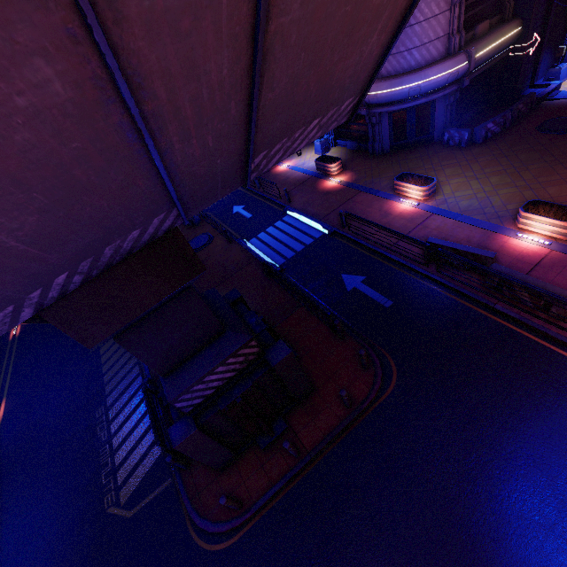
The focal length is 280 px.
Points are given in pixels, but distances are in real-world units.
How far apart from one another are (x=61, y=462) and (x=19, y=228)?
1324 cm

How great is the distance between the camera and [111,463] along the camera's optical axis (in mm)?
10828

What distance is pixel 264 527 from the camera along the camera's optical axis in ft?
26.3

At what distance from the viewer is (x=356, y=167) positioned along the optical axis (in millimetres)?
20219

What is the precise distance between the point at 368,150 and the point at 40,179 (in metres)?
22.6

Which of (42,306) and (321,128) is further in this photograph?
(321,128)

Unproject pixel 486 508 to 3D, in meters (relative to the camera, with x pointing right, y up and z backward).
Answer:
(4.96, -5.48, -6.92)

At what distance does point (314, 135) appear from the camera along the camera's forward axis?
5.88m

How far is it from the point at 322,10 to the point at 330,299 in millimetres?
10680

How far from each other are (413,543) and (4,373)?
73.1 feet

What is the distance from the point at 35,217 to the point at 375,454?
31.2 ft

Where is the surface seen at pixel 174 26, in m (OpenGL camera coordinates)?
(-0.86, 2.04, -2.25)

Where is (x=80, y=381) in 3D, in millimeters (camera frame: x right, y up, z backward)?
(-10377, -4996, -14469)

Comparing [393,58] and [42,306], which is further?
[393,58]

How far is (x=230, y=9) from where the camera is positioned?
2.42m

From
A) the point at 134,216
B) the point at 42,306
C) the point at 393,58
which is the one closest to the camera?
the point at 134,216

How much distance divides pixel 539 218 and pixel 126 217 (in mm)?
14383

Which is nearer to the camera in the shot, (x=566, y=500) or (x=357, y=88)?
(x=357, y=88)

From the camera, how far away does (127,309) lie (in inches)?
219

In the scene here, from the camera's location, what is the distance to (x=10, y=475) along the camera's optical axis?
11914 mm

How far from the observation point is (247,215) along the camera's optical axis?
20.9m

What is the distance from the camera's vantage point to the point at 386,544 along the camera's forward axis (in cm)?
704

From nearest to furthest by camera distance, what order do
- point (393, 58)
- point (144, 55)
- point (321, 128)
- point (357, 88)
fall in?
1. point (144, 55)
2. point (357, 88)
3. point (321, 128)
4. point (393, 58)
